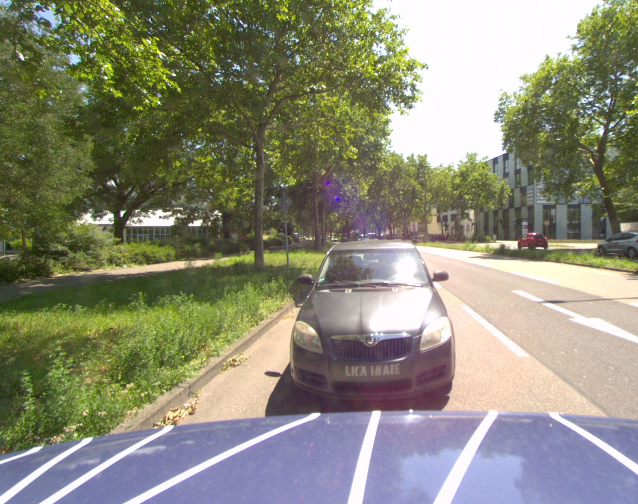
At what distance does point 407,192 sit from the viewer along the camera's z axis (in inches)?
1973

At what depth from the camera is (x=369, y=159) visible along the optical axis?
2937 centimetres

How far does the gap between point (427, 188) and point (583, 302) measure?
48865 mm

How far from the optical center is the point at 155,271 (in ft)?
56.5

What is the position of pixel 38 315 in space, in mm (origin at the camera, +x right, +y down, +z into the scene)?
(-5242, 1207, 7779)

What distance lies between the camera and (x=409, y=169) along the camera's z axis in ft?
162

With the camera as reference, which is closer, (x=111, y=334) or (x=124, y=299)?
(x=111, y=334)

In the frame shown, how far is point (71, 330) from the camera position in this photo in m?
6.56

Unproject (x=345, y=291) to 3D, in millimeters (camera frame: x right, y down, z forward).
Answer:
(429, 559, 4924)

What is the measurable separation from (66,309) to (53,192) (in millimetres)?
11759

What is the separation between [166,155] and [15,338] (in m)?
10.5

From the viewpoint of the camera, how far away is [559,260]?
15.2 meters

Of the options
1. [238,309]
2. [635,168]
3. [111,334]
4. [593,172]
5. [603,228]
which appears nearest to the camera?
[111,334]

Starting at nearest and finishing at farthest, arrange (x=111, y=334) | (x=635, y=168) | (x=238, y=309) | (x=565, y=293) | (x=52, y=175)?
1. (x=111, y=334)
2. (x=238, y=309)
3. (x=565, y=293)
4. (x=52, y=175)
5. (x=635, y=168)

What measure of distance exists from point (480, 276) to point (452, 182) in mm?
52217

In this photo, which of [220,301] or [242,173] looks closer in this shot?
[220,301]

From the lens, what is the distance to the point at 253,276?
13.4m

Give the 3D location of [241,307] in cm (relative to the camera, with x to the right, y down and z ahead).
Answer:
(-134, 102, 684)

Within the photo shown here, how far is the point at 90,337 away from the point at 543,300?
354 inches

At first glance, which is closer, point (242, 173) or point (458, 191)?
point (242, 173)

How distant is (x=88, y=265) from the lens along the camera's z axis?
1668 cm

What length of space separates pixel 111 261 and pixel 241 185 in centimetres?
717

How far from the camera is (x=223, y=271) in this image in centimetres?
1567
